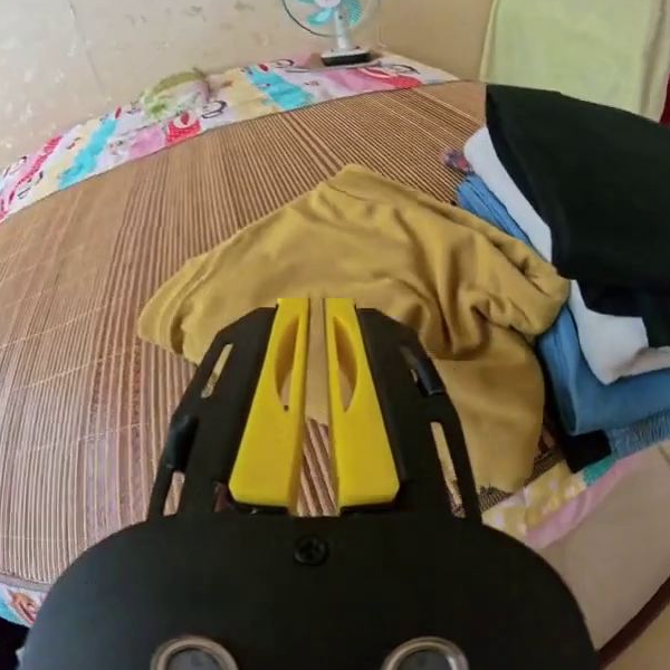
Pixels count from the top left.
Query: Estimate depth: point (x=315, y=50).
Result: Approximately 49.8 inches.
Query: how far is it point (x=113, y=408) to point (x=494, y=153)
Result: Roughly 22.8 inches in a straight line.
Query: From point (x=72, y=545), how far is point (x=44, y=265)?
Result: My estimate is 22.3 inches.
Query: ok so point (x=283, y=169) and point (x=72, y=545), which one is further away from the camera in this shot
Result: Point (x=283, y=169) lies farther out.
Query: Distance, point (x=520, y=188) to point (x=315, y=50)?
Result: Around 67.5 inches, point to point.
